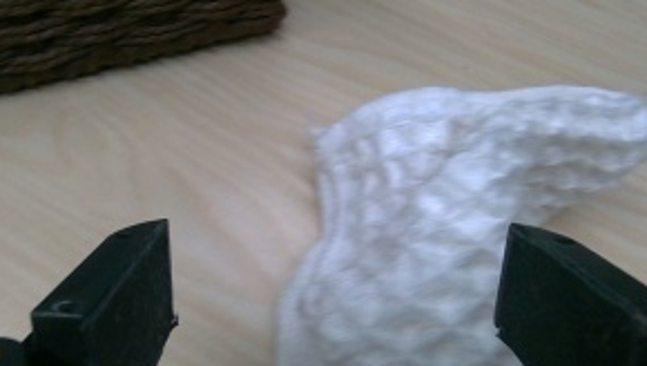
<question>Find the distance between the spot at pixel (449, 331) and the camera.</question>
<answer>116 mm.</answer>
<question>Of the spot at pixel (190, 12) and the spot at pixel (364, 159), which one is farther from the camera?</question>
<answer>The spot at pixel (190, 12).</answer>
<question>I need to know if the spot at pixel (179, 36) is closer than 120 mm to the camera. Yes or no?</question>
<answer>No.</answer>
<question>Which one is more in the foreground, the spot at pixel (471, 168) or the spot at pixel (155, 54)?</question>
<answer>The spot at pixel (471, 168).</answer>
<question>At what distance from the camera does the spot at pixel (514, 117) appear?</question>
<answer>163 mm.</answer>
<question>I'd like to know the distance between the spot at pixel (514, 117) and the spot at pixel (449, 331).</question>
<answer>80 mm.</answer>
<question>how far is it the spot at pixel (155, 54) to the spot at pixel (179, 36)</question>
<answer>15 mm.</answer>
